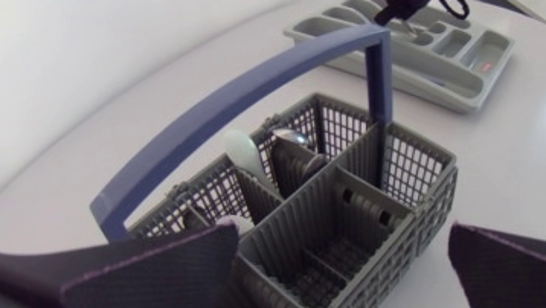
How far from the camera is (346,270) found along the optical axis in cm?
29.1

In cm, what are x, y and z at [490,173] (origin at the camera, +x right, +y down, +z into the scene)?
(25.8, 2.3, 35.5)

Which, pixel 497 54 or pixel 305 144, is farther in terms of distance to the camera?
pixel 497 54

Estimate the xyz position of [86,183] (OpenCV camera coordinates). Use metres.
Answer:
(-0.287, 0.043, 0.471)

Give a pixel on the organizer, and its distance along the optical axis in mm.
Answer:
(479,58), 527 mm

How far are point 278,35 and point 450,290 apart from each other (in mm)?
598

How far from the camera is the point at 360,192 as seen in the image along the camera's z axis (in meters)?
0.251

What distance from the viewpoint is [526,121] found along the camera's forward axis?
0.406 meters

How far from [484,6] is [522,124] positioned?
523 mm

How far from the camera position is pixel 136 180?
0.452 ft

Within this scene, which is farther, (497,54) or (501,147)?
(497,54)

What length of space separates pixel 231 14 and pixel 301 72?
2.214 feet

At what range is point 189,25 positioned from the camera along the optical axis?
0.709 meters

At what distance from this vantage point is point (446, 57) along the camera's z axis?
529 millimetres

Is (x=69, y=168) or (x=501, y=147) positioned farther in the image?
(x=69, y=168)

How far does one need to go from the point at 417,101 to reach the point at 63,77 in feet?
2.026

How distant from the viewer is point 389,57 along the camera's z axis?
23.0 centimetres

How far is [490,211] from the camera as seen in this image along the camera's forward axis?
319 mm
